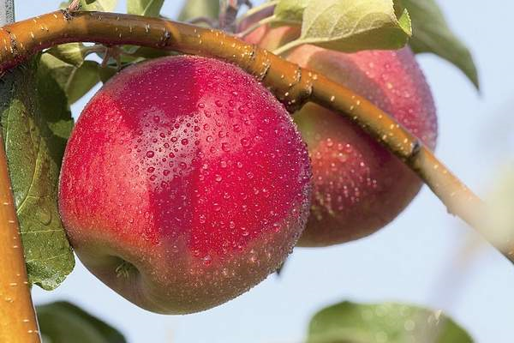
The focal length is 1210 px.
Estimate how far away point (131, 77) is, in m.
0.367
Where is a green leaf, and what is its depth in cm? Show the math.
Pixel: (72, 76)
Edge pixels: (41, 62), (93, 86)
Span in pixels = √((93 − 41)² + (86 − 62)²) = 57 px
True span ≈ 2.0 cm
Distance from the camera = focal length × true span ÷ span in pixels = 1210 × 2.0 ÷ 57 = 42.5 cm
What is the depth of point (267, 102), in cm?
36.6
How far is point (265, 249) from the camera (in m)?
0.357
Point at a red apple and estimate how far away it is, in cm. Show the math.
Pixel: (182, 183)
Edge pixels: (139, 303), (229, 64)
Span in pixels = √((229 − 139)² + (303 − 64)²) = 255 px
True span ≈ 7.5 cm
Distance from the camera = focal length × true span ÷ span in pixels = 1210 × 7.5 ÷ 255 = 35.6 cm
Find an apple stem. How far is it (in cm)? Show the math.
Pixel: (255, 27)
Edge pixels: (237, 36), (274, 15)
Span in pixels = √((274 − 237)² + (36 − 15)²) = 43 px
True span ≈ 1.6 cm
Distance from the camera = focal length × true span ÷ span in pixels = 1210 × 1.6 ÷ 43 = 45.0 cm
